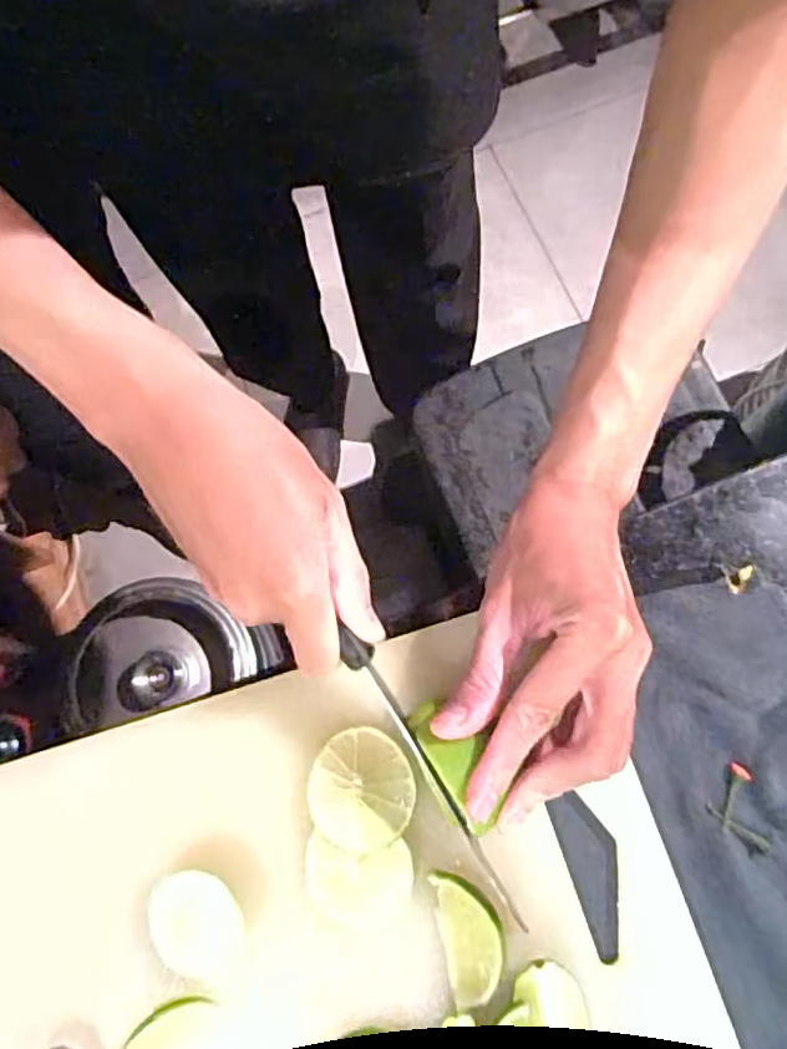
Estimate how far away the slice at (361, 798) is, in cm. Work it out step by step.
Edge pixels: (361, 726), (361, 856)
Real span ≈ 6.0 cm
Span in the image = 856 − 726 = 130 px
Focal length ≈ 730 px
Depth = focal length × real span / span in the image = 730 × 6.0 / 130 = 33.7 cm
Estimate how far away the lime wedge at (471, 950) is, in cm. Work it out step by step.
Edge pixels: (443, 872), (472, 1012)
Real span ≈ 6.2 cm
Span in the image = √((472 − 443)² + (1012 − 872)²) = 143 px
Depth = focal length × real span / span in the image = 730 × 6.2 / 143 = 31.7 cm
